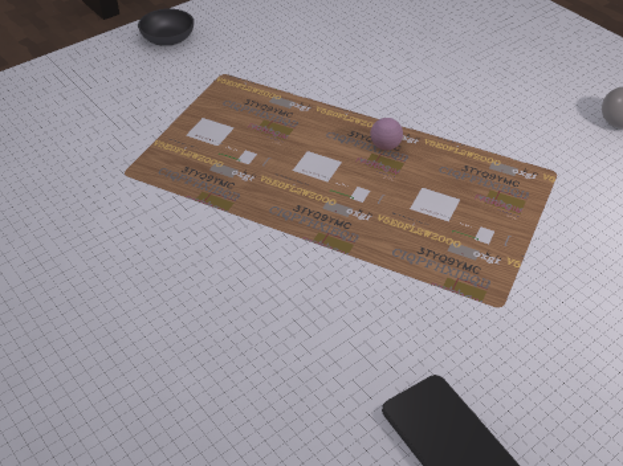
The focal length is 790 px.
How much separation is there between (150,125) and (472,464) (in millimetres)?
630

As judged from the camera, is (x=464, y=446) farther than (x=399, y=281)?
No

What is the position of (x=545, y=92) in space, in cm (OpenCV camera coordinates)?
(33.9, -20.4, 114.4)

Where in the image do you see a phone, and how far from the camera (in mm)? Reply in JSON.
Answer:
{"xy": [460, 454], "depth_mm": 737}

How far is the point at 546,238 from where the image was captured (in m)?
0.940

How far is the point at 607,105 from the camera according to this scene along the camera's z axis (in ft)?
3.478

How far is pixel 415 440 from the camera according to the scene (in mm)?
748

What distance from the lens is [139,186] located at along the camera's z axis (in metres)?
1.006

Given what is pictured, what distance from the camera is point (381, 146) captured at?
3.393ft

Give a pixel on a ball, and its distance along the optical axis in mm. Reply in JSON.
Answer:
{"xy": [386, 134], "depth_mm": 1023}

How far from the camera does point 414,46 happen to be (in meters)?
1.226

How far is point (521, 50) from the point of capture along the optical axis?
1218 millimetres

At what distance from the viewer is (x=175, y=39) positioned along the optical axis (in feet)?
3.937

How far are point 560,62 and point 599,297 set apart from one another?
0.461 m

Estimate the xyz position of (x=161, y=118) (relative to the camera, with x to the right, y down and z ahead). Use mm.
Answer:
(-209, -159, 1102)

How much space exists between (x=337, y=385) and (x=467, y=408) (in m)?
0.130

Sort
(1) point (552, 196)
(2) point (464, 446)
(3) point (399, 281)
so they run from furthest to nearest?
(1) point (552, 196), (3) point (399, 281), (2) point (464, 446)

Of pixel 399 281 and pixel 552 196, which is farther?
pixel 552 196

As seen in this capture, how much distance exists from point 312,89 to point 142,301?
1.429 ft

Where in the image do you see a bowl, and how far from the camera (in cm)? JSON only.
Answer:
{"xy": [166, 27], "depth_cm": 125.6}
